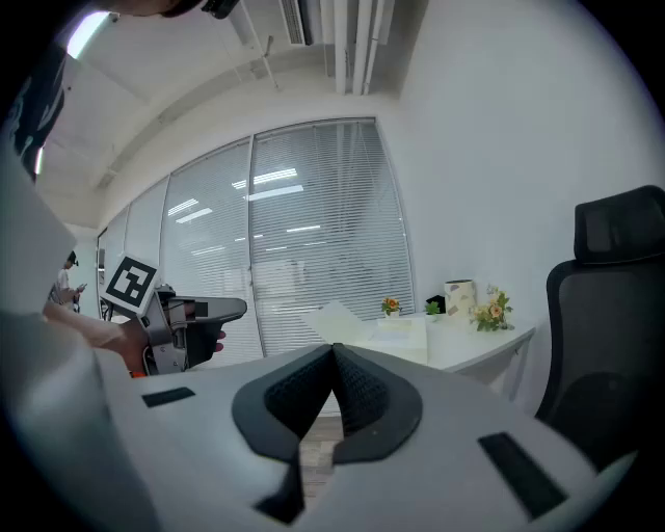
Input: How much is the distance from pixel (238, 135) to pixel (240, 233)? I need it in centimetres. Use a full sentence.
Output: Measured point to point, pixel (238, 135) and pixel (240, 233) are 96.7 centimetres apart.
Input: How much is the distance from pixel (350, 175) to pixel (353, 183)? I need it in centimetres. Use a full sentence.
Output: Measured point to point, pixel (350, 175) and pixel (353, 183) are 7.4 centimetres apart.
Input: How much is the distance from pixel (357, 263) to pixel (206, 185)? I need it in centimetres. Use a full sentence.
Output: Measured point to point, pixel (357, 263) and pixel (206, 185) are 144.0 centimetres apart.
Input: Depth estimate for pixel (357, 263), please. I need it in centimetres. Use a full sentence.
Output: Pixel (357, 263) sits 101.9 centimetres from the camera.
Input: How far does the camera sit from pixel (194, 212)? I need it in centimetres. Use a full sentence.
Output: From the lens, pixel (194, 212) is about 104.5 centimetres away.
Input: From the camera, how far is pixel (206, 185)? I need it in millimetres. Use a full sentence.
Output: The camera sees pixel (206, 185) at a depth of 1055 millimetres.
